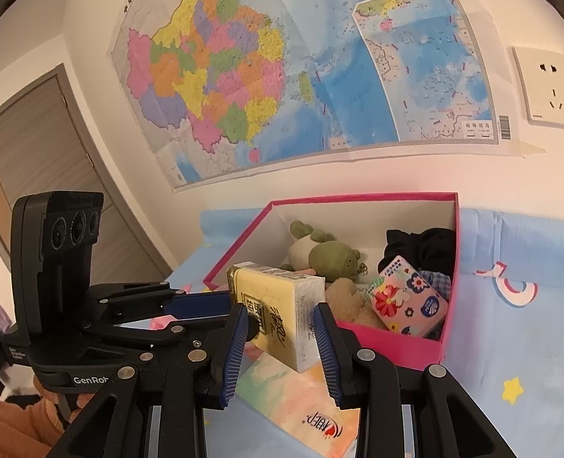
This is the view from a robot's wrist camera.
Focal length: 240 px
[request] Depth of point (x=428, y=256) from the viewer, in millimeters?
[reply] About 221 millimeters.
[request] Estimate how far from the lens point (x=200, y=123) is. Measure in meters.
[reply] Around 0.487 meters.
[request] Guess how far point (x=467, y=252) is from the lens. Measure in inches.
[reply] 9.6 inches or so.
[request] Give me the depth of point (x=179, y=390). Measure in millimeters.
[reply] I'd estimate 49 millimeters.
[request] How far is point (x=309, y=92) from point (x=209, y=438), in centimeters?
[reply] It's about 44.8 centimeters.
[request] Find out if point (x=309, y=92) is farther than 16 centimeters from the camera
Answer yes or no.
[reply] yes
